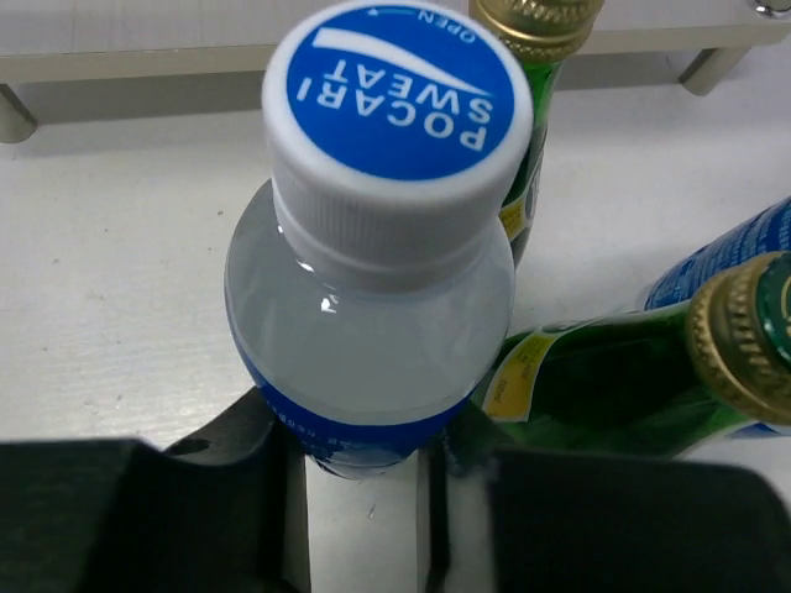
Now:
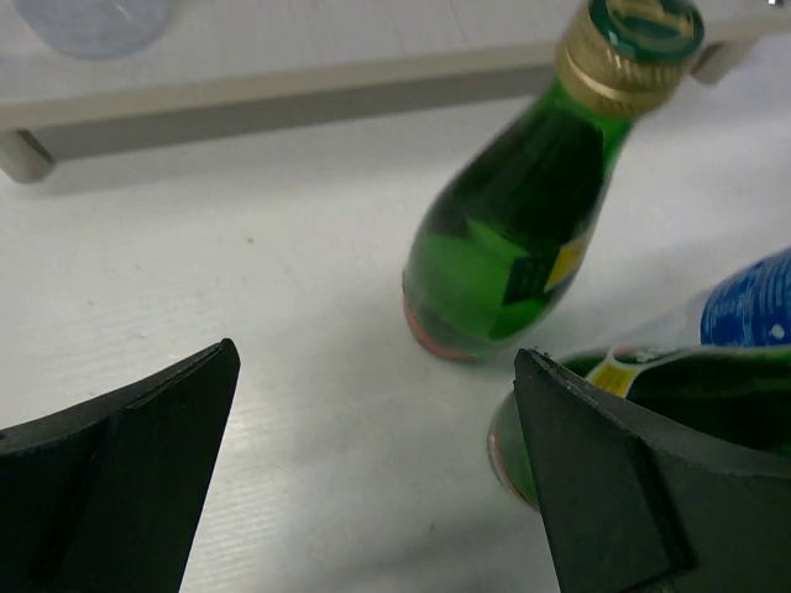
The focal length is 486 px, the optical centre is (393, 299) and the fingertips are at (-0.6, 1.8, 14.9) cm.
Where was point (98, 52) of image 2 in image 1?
[79, 13]
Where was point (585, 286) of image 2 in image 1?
[553, 279]
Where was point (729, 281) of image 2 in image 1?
[674, 267]
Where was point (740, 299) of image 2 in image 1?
[679, 282]
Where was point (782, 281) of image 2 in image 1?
[714, 260]
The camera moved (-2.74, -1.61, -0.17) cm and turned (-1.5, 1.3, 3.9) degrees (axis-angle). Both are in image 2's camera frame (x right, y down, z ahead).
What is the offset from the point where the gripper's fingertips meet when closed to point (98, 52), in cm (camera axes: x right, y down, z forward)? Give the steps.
Match in image 1: (79, 13)
Lens distortion: small
With the camera's turn undone = (79, 13) rotated by (1.5, -1.3, -3.9) degrees = (38, 14)
Disparity in x = 38 - 98 = -60 px
Pixels from centre = 38 - 393 = -355 px
Depth = (focal length * move right - pixels from centre * move ahead) / disparity = (486 * (-2.74) - (-355) * (-0.17)) / (-60) = (-1331.64 - 60.35) / (-60) = -1391.99 / (-60) = 23.2 cm
Right of the camera ~ -14.3 cm
Down from the camera ~ -12.0 cm
From the fingertips = (right, down, depth) - fingertips = (-14.3, -12.0, 23.2) - (-0.6, 1.8, 14.9) = (-13.7, -13.8, 8.3) cm
If I closed now, would that point be between the fingertips? no
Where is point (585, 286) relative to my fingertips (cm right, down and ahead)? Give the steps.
Match in image 1: (553, 279)
Lens distortion: small
With the camera's turn undone = (553, 279) rotated by (1.5, -1.3, -3.9) degrees = (539, 256)
Disparity in x = 539 - 585 = -46 px
Pixels from centre = 539 - 393 = 146 px
Depth = (focal length * move right - pixels from centre * move ahead) / disparity = (486 * (-2.74) - 146 * (-0.17)) / (-46) = (-1331.64 - (-24.82)) / (-46) = -1306.82 / (-46) = 28.4 cm
Right of the camera = (x - centre x) * depth / focal length = (585 - 393) * 28.4 / 486 = 11.2 cm
Down from the camera = (y - centre y) * depth / focal length = (286 - 299) * 28.4 / 486 = -0.8 cm
From the fingertips = (right, down, depth) - fingertips = (11.2, -0.8, 28.4) - (-0.6, 1.8, 14.9) = (11.8, -2.6, 13.5) cm
If I closed now, would that point be between the fingertips? no
